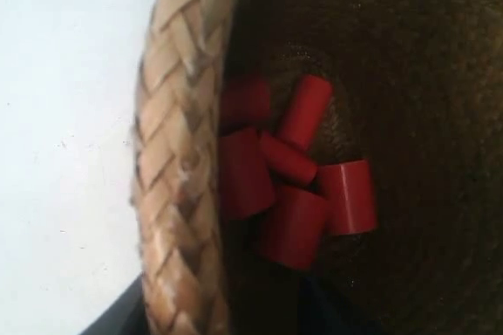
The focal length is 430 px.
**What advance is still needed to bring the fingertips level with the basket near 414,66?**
0.183 m from the fingertips.

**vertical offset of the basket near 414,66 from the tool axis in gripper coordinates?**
Go 0.047 m up.

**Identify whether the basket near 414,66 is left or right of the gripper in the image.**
Hmm, right.

